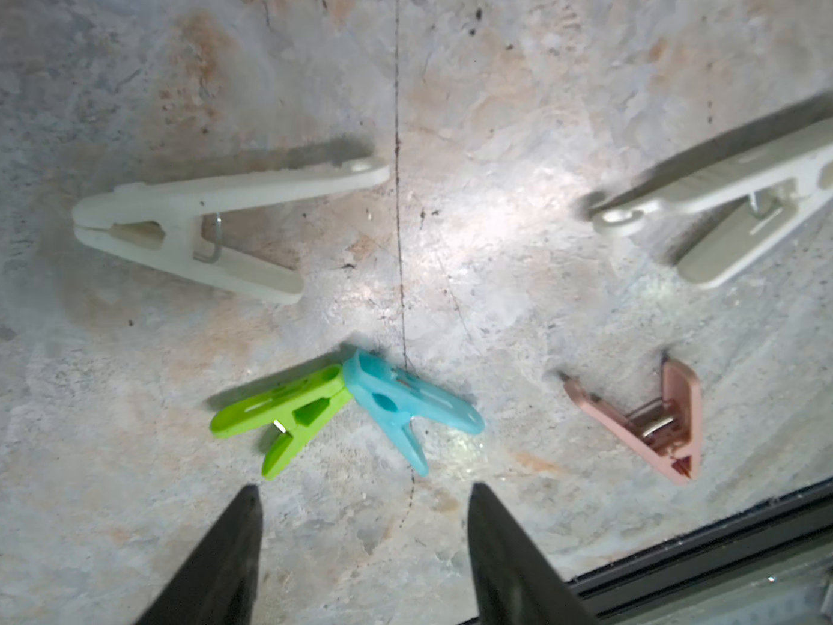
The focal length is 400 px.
If I put my fingers on the left side of the blue clothespin at (397, 398), from the camera's view, are they between the blue clothespin at (397, 398) and the red clothespin at (662, 431)?
1) yes
2) no
Answer:
2) no
Drawing a vertical divider line midway between the blue clothespin at (397, 398) and the red clothespin at (662, 431), which side of it is the blue clothespin at (397, 398) on, right or left?
1) left
2) right
Answer:
1) left
